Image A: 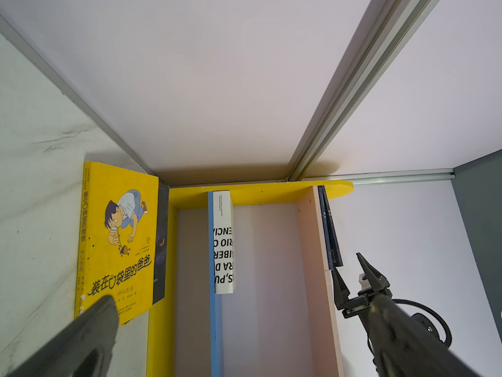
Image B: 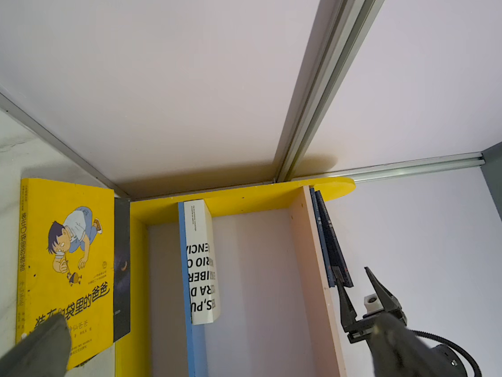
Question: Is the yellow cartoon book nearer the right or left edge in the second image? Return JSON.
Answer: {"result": "left"}

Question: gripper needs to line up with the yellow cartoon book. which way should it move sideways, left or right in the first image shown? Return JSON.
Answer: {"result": "left"}

